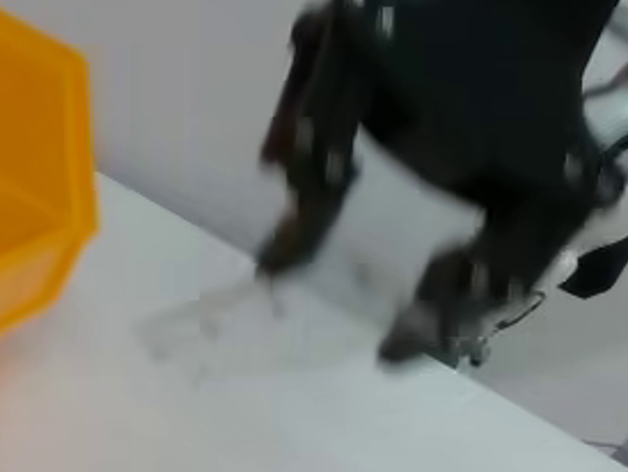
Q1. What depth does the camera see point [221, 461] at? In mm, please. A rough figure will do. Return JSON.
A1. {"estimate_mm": 576}

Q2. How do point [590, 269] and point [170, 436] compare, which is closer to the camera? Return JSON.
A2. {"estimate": "point [170, 436]"}

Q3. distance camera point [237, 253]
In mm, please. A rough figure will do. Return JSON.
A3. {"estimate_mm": 864}

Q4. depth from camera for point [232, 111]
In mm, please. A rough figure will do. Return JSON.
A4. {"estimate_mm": 880}

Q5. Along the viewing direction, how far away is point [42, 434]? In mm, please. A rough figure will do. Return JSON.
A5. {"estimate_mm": 521}

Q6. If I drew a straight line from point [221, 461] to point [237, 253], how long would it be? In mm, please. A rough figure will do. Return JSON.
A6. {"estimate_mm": 300}

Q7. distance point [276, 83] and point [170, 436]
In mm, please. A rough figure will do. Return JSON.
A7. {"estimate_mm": 348}

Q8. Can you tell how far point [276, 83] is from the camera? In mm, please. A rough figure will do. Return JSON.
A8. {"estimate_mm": 872}

